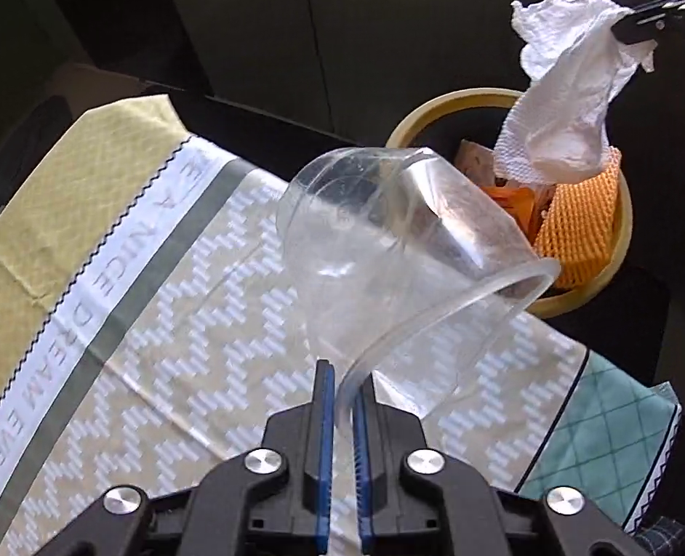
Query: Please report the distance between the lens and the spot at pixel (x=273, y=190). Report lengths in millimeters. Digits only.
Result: 320
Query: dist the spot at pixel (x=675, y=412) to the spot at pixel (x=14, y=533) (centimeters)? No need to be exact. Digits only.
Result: 50
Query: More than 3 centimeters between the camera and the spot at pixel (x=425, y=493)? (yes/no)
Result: yes
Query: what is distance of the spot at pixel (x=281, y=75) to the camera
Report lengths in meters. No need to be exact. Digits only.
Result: 0.98
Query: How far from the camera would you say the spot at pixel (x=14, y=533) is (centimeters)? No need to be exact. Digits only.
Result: 24
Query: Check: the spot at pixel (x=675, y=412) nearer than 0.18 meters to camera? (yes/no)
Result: no
